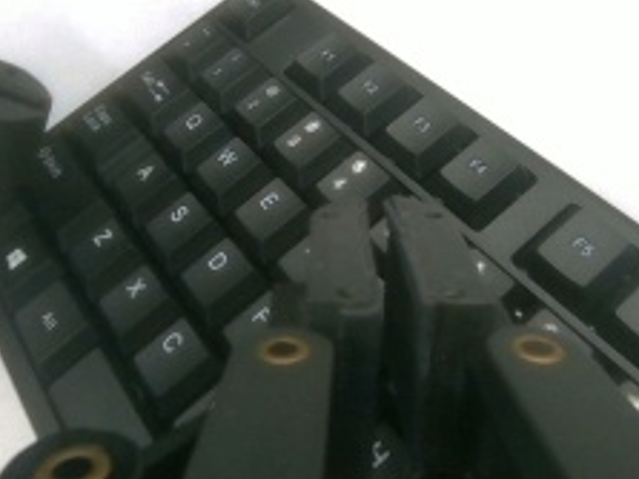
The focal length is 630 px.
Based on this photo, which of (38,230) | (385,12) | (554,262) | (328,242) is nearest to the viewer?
(328,242)

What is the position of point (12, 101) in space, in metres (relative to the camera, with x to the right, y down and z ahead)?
(-0.076, -0.034, 0.153)

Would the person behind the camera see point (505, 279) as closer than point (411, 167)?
Yes

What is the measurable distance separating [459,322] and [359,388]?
14mm

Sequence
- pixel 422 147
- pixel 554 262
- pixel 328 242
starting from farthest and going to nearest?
pixel 422 147 > pixel 554 262 > pixel 328 242

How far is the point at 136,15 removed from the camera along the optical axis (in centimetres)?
23.4

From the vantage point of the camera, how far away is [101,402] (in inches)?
5.43

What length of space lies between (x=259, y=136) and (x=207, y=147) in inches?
0.56

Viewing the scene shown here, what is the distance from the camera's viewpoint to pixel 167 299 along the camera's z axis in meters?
0.145

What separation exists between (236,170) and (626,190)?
98 millimetres

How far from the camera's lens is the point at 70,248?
0.160m

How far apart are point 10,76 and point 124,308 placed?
0.067 metres

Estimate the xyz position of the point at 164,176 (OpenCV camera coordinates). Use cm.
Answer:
(-4.0, -1.7, 16.3)

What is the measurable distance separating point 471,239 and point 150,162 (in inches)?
3.41

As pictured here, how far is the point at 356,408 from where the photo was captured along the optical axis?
75 mm

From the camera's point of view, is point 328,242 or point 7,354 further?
point 7,354

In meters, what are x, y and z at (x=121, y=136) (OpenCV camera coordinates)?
(-0.056, -0.029, 0.175)

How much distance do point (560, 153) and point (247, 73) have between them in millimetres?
88

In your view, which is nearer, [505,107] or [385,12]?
[505,107]

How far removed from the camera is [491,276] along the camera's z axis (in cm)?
12.7

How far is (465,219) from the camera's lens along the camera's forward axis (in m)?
0.140

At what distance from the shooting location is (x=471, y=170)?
0.461 ft

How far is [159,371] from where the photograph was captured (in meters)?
0.137
